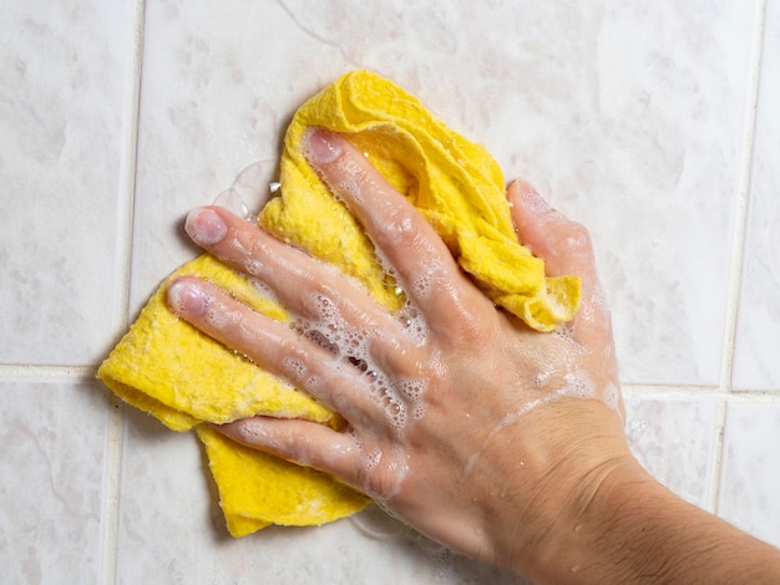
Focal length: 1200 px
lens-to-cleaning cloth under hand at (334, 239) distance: 441 millimeters
